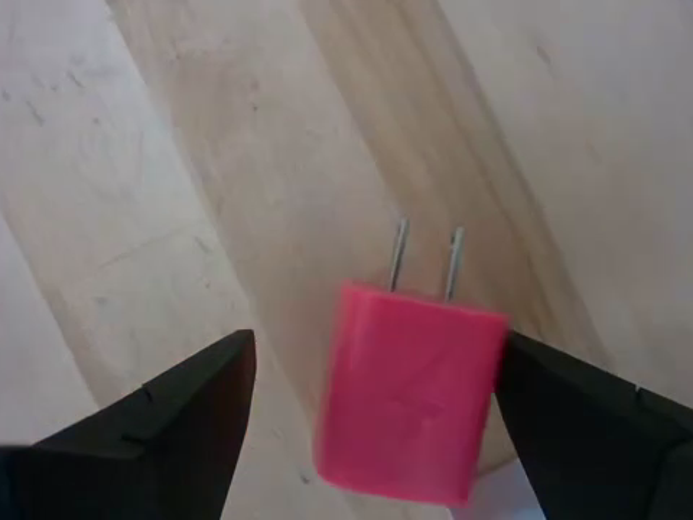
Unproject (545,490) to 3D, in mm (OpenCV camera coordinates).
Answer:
(36, 42, 85)

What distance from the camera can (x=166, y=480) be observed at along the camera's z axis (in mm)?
62

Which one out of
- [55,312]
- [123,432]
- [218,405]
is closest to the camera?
[123,432]

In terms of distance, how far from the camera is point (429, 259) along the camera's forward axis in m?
0.119

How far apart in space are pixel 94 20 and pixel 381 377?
109mm

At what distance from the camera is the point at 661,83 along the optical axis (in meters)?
0.122

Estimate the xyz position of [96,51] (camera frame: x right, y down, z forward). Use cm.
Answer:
(-6.2, -5.1, 11.3)

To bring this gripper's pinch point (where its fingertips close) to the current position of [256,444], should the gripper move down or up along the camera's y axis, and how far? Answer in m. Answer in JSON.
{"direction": "down", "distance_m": 0.026}

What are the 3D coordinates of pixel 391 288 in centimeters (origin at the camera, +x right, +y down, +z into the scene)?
(1.1, 0.7, 11.7)

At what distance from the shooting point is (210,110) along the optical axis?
115 millimetres

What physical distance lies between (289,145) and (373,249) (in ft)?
0.109

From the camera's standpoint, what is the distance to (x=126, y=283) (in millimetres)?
114

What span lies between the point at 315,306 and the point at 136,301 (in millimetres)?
44

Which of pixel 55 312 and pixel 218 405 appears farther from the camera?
pixel 55 312

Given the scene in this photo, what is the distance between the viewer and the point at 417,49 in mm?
118

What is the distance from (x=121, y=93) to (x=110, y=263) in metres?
0.042

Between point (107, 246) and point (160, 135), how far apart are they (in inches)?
1.20

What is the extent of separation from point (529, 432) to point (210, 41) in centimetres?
11.4

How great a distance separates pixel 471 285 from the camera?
11.9 centimetres

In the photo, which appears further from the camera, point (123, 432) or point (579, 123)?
point (579, 123)

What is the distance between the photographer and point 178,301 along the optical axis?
11.5 cm

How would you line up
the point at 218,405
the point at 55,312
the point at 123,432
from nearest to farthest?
1. the point at 123,432
2. the point at 218,405
3. the point at 55,312

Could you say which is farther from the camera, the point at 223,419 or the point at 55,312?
the point at 55,312

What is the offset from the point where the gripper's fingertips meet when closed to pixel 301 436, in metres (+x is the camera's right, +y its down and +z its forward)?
(-0.019, 0.024, 0.007)

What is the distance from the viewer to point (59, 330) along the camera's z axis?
11.3cm

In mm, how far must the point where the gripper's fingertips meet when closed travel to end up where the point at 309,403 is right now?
24

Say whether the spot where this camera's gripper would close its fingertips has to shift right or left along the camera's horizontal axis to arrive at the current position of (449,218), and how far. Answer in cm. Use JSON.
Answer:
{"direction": "right", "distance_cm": 1.9}
